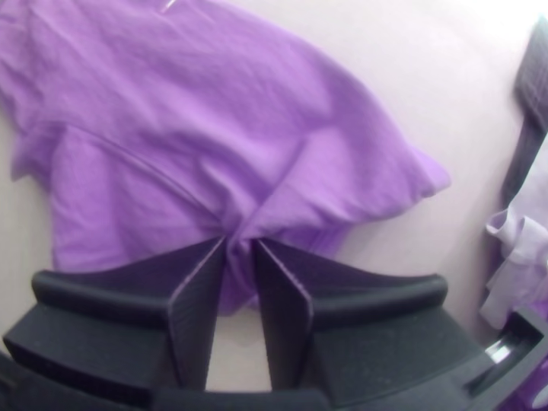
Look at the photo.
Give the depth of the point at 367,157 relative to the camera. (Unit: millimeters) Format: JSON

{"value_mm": 120}

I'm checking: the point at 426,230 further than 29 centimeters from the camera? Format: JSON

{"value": false}

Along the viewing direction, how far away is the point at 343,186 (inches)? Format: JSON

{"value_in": 4.7}

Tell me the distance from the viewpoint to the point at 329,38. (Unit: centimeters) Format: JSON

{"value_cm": 13.3}

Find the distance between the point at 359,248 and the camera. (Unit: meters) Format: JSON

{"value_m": 0.145}

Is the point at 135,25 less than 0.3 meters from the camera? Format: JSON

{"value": true}

